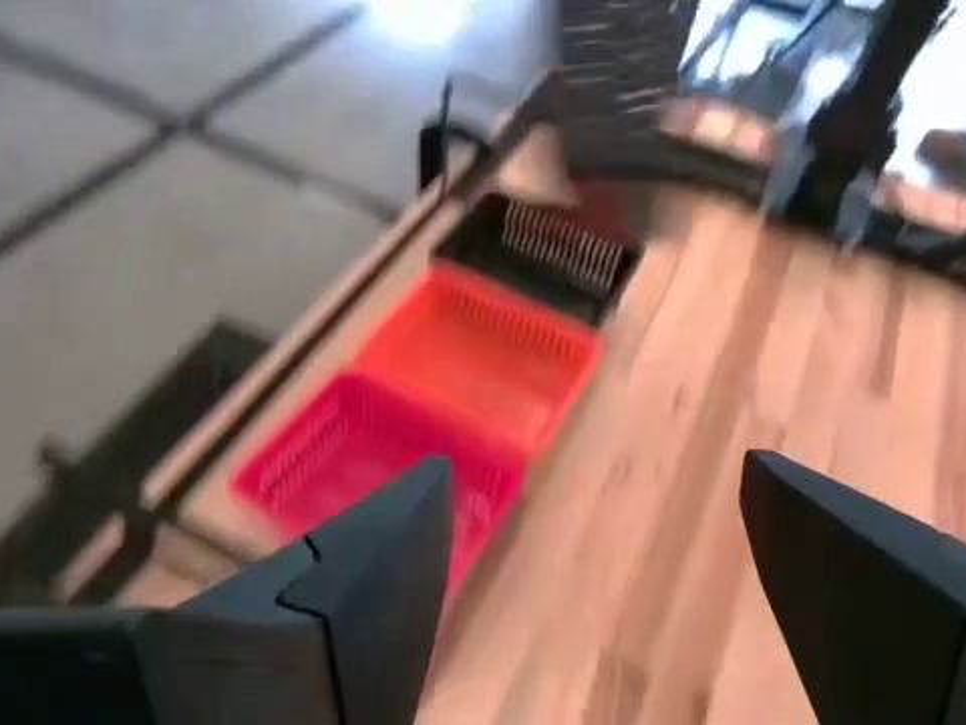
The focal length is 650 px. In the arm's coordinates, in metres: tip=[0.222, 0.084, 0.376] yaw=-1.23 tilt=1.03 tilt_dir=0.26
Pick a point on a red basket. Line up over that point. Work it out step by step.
Red basket: pixel (359, 433)
Spot straight below the gripper: below the picture
Gap right in the picture ≈ -0.103 m
Gap up in the picture ≈ 0.214 m
Picture right, in the arm's axes = (cos(yaw), sin(yaw)) = (cos(-1.23), sin(-1.23)) = (0.334, -0.942)
Picture up, in the arm's axes = (-sin(yaw), cos(yaw)) = (0.942, 0.334)
Move = gap right × picture right + gap up × picture up = -0.103 × (0.334, -0.942) + 0.214 × (0.942, 0.334) = (0.167, 0.169) m
Target = tip + move = (0.222, 0.084) + (0.167, 0.169) = (0.389, 0.253) m
Distance to move = √(0.167² + 0.169²) = 0.238 m
Lined up already (within 0.02 m)? 0.238 ≥ 0.02, so no
